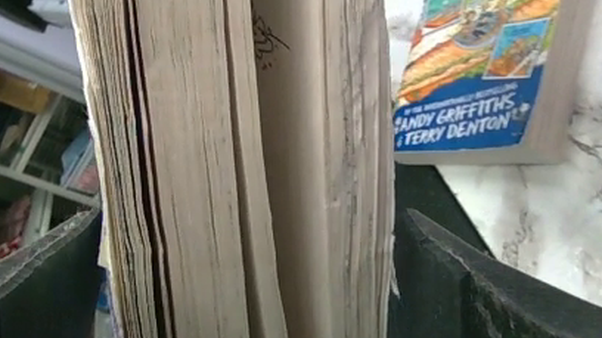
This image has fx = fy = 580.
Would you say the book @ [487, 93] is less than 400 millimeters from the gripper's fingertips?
Yes.
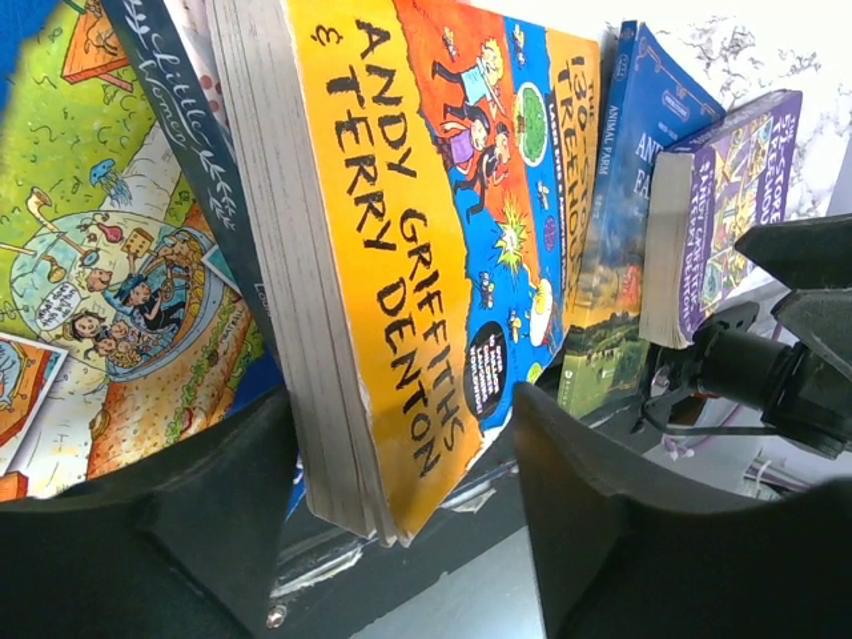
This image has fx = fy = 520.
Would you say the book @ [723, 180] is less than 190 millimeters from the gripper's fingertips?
No.
